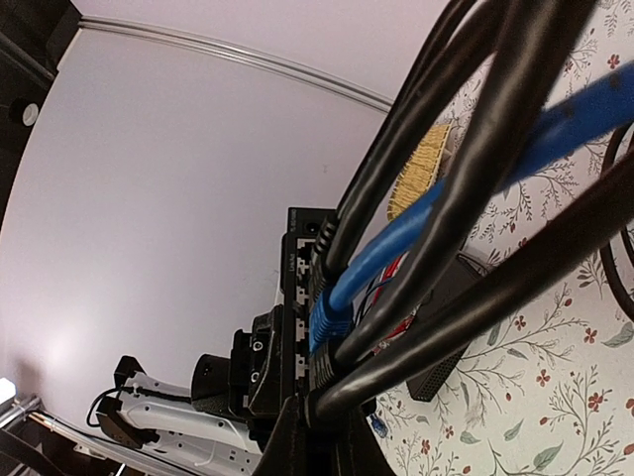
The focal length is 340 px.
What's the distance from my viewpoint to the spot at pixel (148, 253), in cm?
66.6cm
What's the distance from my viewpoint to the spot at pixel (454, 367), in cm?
33.8cm
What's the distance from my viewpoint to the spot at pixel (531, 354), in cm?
23.8cm
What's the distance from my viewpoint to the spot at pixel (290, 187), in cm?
70.8cm
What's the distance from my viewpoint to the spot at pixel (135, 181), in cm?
65.7cm
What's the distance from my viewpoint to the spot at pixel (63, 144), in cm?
62.5cm
